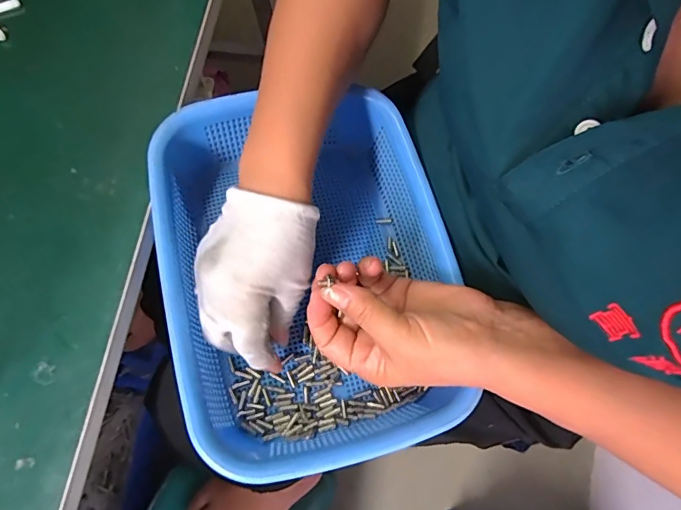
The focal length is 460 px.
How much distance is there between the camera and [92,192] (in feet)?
1.18

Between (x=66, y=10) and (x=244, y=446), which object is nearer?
(x=244, y=446)

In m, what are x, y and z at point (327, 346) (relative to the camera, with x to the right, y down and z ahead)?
(-0.009, 0.063, 0.318)

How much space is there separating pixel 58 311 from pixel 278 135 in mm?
205

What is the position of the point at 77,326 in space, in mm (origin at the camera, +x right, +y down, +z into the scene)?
(-190, 52, 334)

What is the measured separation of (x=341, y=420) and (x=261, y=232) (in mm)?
167

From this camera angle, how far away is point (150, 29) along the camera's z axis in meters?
0.40

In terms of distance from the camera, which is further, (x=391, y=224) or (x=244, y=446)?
(x=391, y=224)

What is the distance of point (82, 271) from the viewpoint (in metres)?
0.35

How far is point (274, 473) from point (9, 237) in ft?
0.88

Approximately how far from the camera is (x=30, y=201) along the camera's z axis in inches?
14.23

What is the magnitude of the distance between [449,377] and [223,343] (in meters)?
0.16

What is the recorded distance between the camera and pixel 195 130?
1.258 feet

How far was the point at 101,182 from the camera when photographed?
1.185 feet

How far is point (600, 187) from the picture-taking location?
186 mm

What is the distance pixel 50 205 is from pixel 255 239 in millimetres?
183

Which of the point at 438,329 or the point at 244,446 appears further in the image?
the point at 244,446

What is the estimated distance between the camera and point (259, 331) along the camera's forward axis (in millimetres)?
312

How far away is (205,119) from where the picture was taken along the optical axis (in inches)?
14.94

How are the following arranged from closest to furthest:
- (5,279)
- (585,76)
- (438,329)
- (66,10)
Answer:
(585,76) → (438,329) → (5,279) → (66,10)

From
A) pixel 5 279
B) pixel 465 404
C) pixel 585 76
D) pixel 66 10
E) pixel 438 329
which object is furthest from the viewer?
pixel 66 10

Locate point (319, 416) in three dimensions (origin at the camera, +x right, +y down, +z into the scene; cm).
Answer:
(-1.7, 12.6, 36.3)

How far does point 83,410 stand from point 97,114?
0.760ft
